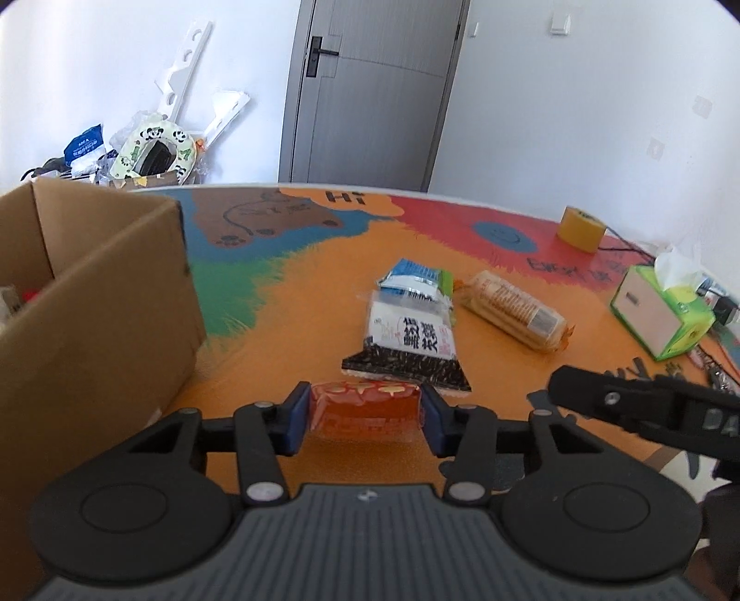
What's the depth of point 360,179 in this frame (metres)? Its depth is about 1.840 m.
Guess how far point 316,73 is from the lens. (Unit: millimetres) Depth: 1417 mm.
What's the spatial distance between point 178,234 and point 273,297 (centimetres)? Roughly 12.2 cm in a straight line.
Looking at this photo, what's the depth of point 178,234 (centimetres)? About 12.6 cm.
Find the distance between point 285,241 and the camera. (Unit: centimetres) It's roughly 31.7 cm from the lens.
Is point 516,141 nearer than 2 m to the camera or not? yep
